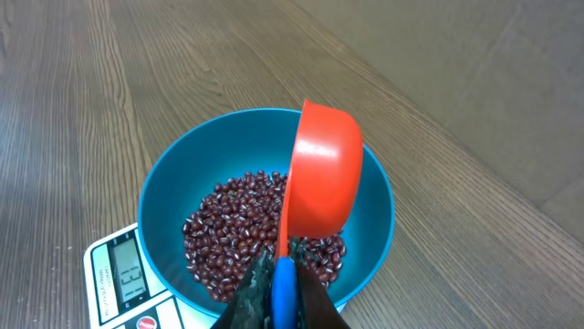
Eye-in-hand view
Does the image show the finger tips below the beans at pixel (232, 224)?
Yes.
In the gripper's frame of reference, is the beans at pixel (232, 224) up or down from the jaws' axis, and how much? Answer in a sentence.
In the gripper's own frame, the vertical correction needed to align with the beans at pixel (232, 224) is 72 mm down.
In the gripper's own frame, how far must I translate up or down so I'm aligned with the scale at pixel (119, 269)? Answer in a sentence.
The up/down move of the end effector in its own frame that lines it up with the scale at pixel (119, 269) is 111 mm down.
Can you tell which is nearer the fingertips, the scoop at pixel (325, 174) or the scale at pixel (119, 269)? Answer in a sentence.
For the scoop at pixel (325, 174) versus the scale at pixel (119, 269), the item nearer the tool tip is the scoop.
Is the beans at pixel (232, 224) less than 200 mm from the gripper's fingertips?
Yes.
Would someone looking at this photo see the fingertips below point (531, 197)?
Yes.
